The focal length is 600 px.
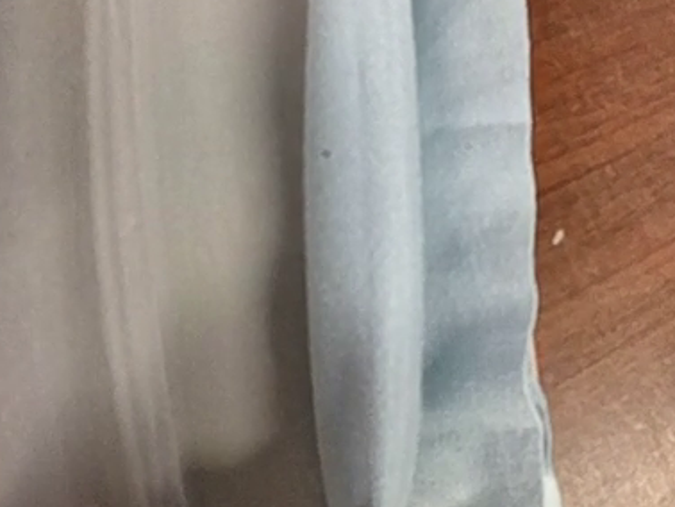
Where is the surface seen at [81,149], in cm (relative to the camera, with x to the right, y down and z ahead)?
(-4.4, -1.8, 9.5)

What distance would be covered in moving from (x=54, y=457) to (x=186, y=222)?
0.165ft

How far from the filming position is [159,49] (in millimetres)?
113

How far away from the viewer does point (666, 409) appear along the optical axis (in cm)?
11.5

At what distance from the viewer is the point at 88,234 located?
0.305 feet

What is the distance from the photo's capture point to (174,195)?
0.360 ft

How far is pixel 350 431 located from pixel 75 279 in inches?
2.01

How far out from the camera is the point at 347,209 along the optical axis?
3.79 inches

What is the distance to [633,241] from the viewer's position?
0.390 ft

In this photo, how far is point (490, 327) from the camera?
10.4 centimetres

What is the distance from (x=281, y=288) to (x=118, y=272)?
30 mm

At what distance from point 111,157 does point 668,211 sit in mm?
116

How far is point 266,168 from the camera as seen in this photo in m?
0.11

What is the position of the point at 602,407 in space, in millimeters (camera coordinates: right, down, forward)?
(55, 32, 115)

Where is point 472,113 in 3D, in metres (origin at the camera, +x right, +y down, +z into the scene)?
(0.025, -0.026, 0.107)

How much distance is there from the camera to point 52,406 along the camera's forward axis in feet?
0.25

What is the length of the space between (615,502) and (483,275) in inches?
2.38

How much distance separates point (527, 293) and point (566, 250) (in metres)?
0.02
